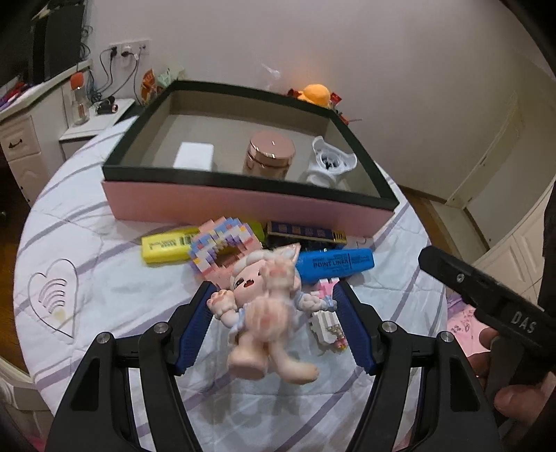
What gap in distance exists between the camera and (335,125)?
1.073 feet

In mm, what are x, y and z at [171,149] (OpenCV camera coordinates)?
(-127, -99, 233)

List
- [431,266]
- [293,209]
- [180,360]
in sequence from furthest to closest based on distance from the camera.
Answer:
[293,209], [431,266], [180,360]

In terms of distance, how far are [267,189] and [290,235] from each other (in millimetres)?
48

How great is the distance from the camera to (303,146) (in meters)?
0.323

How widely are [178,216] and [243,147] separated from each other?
0.488 feet

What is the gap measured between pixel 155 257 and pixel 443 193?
121.35 inches

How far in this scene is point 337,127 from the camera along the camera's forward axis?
32.2 cm

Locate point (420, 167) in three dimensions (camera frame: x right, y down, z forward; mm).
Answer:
(1465, -606, 1695)

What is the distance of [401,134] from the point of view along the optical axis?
4.436 ft

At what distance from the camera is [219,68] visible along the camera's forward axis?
84.7 cm

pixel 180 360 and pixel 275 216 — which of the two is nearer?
pixel 180 360

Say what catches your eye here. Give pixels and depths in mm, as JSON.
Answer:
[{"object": "pink box", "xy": [243, 205], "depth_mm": 173}, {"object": "rose-gold jar", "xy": [269, 156], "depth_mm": 184}, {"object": "doll", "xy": [264, 306], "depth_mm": 88}, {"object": "blue highlighter", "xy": [335, 266], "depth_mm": 176}, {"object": "white block", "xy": [193, 156], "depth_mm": 199}, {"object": "pastel brick model", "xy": [222, 253], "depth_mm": 150}]

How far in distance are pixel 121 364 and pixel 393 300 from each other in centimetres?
23.3

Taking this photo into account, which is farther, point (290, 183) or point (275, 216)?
point (275, 216)

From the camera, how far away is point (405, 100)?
1.103 metres

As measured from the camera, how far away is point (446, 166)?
170.8 cm

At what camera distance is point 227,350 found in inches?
5.08
